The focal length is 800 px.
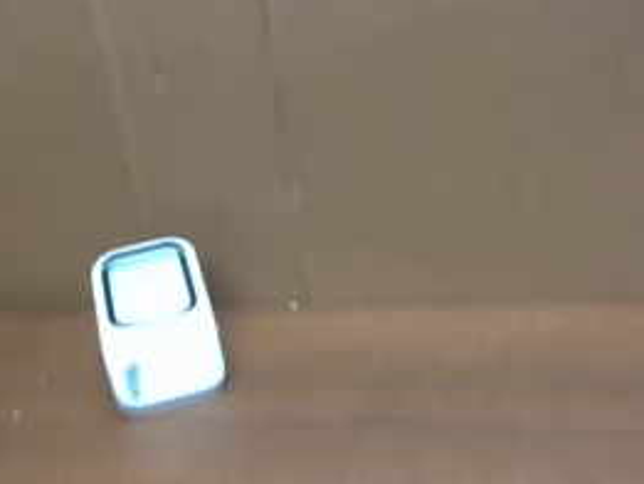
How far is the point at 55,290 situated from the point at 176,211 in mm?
170

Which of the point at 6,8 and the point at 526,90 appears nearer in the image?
the point at 526,90

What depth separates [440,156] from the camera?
2.142ft

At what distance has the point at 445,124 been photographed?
2.100 ft

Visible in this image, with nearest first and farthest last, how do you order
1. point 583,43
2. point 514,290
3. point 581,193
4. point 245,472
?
1. point 245,472
2. point 583,43
3. point 581,193
4. point 514,290

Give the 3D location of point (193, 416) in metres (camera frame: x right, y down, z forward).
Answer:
(-0.101, 0.137, 0.618)

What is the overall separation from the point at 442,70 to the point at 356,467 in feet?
0.99

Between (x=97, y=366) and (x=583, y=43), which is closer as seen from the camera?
(x=583, y=43)

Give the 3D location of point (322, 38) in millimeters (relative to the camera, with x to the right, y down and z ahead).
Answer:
(-1, -156, 626)

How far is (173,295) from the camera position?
64.0 centimetres

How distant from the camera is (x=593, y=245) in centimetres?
66.5

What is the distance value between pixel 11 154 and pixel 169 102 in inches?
6.70

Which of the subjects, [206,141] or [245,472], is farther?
[206,141]

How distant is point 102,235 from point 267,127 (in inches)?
7.98

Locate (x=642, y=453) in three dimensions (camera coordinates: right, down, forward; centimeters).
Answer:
(20.6, 13.7, 52.4)

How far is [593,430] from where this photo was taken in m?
0.55

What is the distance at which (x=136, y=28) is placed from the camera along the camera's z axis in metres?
0.65

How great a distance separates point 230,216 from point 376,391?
0.684 ft

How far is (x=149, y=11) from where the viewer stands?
2.098ft

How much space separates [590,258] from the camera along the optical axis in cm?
67.0

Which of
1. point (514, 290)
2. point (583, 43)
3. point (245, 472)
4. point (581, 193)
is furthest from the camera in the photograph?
point (514, 290)

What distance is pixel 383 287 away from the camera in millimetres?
720

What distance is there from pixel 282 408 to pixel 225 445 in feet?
0.18
